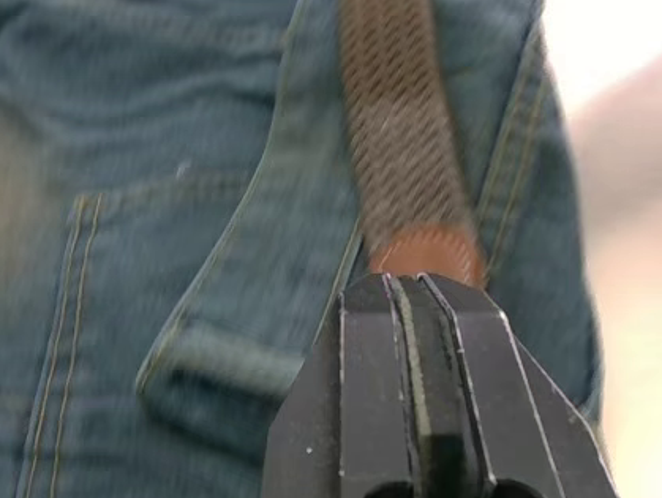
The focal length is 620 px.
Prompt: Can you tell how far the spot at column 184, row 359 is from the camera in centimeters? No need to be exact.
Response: 17 cm

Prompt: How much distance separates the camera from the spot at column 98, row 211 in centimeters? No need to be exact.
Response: 23 cm

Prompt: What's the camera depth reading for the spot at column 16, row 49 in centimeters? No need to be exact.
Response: 30 cm

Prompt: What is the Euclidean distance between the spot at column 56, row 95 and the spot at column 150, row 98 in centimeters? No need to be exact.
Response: 4 cm

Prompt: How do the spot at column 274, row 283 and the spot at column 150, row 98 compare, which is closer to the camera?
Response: The spot at column 274, row 283

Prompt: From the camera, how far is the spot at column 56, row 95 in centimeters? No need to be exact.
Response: 28 cm

